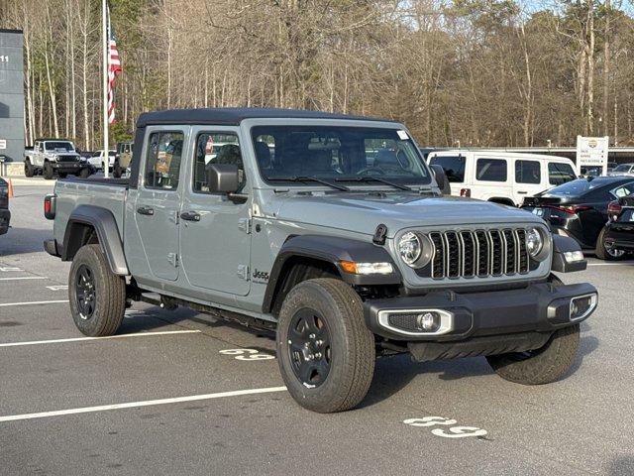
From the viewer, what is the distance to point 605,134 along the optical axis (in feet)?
199

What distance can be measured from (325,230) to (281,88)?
2847 centimetres

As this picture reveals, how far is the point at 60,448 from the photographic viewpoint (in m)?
5.95

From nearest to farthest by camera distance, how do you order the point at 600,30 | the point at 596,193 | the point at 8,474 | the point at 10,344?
the point at 8,474 < the point at 10,344 < the point at 596,193 < the point at 600,30

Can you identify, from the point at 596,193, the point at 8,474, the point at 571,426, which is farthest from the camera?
the point at 596,193

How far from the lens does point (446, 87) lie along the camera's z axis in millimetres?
69938

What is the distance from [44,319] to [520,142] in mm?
62002

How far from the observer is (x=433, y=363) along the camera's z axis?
8.36 metres

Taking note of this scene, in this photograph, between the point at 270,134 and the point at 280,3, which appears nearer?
the point at 270,134

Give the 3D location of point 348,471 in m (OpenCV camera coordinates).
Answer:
(0.17, 1.25, 5.51)

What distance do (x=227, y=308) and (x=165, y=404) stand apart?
1099mm

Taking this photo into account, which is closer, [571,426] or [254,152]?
[571,426]

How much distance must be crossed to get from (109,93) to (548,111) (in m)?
38.0

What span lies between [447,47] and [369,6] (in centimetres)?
3256

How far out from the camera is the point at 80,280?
31.5 feet

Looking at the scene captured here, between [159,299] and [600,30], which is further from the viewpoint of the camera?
[600,30]

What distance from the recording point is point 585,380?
7.79m

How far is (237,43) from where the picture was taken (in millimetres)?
34031

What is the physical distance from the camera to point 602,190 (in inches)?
715

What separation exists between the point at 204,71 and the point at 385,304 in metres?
31.5

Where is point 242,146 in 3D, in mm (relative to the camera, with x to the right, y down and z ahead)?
(-562, -688, 7719)

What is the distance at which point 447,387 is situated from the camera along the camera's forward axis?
24.8 ft

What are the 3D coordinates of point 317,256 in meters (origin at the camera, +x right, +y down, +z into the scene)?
(0.00, 0.12, 6.62)
